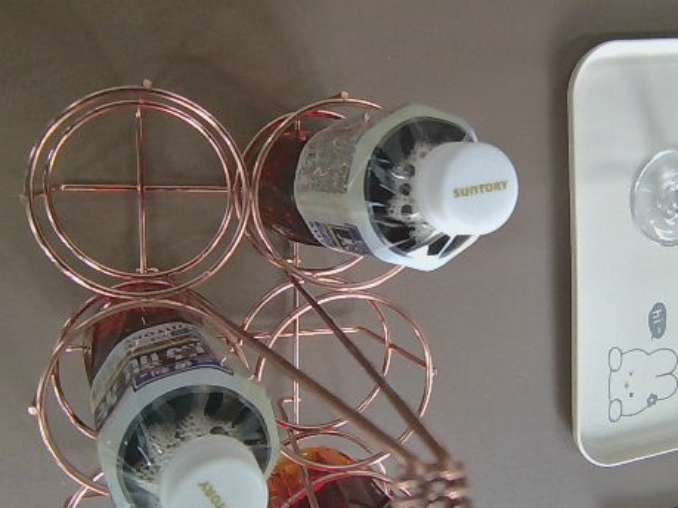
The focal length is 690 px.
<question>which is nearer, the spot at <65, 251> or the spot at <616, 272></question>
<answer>The spot at <65, 251>.</answer>
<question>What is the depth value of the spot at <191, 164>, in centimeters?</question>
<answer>40.2cm.</answer>
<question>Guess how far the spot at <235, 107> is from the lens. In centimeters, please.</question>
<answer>40.2cm.</answer>
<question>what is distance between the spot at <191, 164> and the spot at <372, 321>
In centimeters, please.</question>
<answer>14.9cm.</answer>
